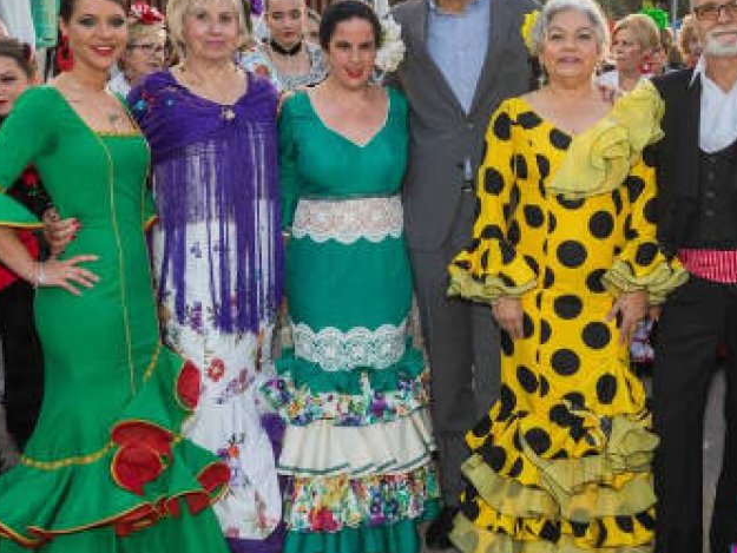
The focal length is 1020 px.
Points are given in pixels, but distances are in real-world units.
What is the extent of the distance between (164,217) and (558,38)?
1.58 meters

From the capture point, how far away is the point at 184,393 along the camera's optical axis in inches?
149

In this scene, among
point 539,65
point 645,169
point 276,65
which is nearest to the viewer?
point 645,169

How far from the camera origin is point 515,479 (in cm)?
378

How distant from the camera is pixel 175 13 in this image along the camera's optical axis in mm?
3826

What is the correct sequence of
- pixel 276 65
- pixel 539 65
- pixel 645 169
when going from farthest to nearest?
pixel 276 65 > pixel 539 65 > pixel 645 169

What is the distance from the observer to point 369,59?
13.0ft

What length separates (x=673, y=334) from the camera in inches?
137

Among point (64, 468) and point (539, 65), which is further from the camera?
point (539, 65)

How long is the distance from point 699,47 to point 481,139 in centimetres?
96

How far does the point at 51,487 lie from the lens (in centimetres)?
354

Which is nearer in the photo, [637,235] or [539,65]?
[637,235]

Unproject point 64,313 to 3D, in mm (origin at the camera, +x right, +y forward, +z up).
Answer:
(-1015, 3553, -122)

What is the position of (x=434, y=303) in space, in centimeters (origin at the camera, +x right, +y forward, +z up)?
(27, 421, -11)

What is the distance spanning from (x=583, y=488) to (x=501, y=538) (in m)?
0.38

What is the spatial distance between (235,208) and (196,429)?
0.87 m

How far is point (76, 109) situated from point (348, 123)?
1005 mm

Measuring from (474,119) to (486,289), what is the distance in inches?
31.1

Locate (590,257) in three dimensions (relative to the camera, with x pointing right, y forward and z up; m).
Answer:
(0.79, 3.58, 0.07)

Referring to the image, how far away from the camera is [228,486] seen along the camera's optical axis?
403cm

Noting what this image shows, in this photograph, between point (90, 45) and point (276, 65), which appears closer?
point (90, 45)

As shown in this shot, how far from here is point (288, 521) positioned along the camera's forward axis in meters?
4.16

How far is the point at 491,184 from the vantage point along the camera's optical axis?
376cm
